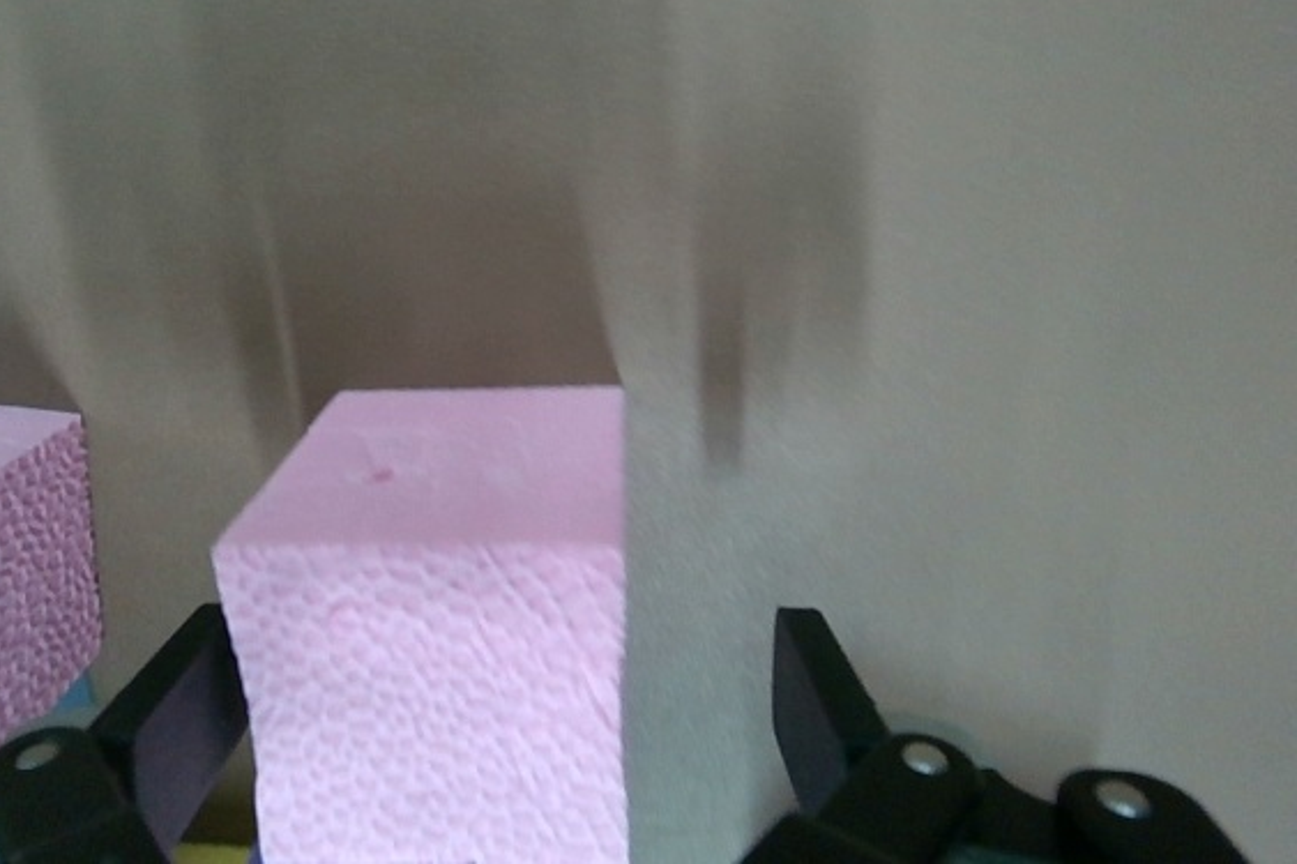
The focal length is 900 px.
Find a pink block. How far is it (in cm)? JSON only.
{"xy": [425, 570], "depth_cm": 12.3}
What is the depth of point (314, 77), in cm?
16.8
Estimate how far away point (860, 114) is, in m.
0.166
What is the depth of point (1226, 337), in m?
0.175
